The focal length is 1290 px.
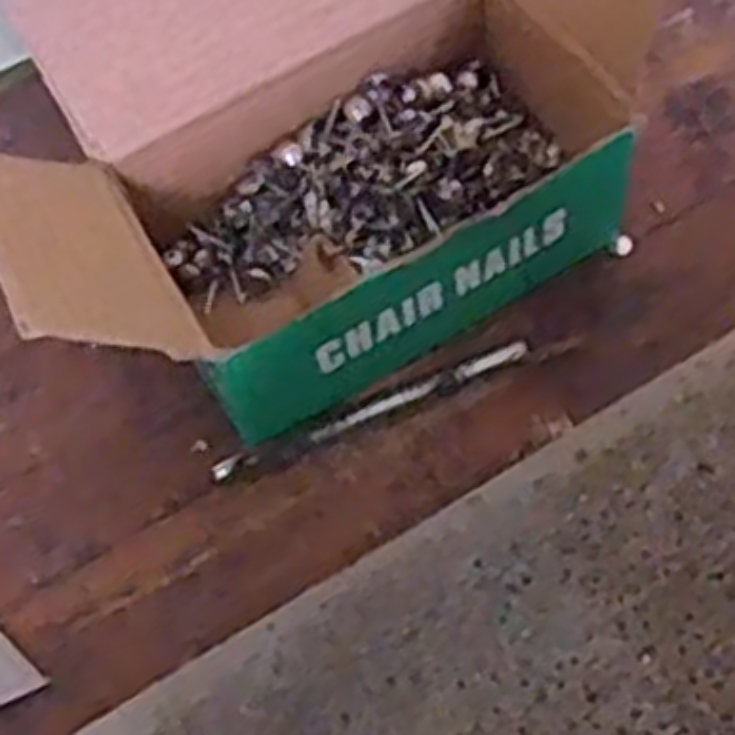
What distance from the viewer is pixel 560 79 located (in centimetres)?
33.9

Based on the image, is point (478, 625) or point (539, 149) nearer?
point (478, 625)

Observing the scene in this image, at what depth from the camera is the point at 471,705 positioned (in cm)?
28.1

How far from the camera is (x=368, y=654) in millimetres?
288

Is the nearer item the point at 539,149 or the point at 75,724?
the point at 75,724

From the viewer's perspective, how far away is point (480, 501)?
0.303m

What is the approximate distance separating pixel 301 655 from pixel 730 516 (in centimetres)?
10.2

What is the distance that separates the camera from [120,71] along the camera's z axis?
324 mm

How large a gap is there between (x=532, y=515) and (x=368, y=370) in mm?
56

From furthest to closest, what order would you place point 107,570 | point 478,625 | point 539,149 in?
point 539,149 → point 107,570 → point 478,625

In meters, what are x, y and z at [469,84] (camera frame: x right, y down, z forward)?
(0.029, -0.082, 0.366)

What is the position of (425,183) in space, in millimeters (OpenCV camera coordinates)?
(16, -50, 344)

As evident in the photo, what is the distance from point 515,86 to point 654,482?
0.422 ft

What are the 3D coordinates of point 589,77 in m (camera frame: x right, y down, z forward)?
(0.057, -0.075, 0.326)

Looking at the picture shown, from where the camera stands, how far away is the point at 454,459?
328 millimetres

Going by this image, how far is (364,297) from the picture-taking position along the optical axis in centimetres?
31.4

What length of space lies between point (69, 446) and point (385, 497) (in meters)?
0.085

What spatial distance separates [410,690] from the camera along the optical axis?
0.931 ft

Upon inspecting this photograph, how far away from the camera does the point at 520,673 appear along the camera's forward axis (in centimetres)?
28.3

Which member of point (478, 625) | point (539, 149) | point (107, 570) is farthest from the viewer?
point (539, 149)

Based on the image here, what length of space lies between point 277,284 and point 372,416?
0.047 meters

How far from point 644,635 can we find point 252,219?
15.4 cm
